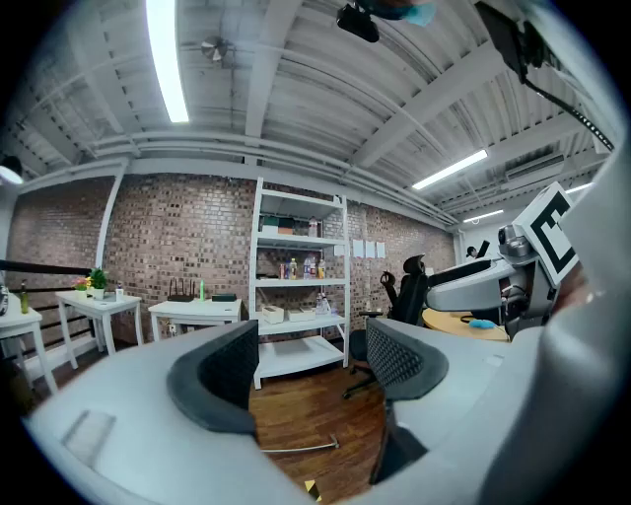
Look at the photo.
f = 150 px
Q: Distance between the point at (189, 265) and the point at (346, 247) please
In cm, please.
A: 179 cm.
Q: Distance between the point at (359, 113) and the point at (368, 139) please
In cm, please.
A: 44 cm.
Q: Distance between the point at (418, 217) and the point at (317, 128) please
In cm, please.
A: 333 cm.
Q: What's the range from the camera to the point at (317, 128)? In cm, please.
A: 164 cm.
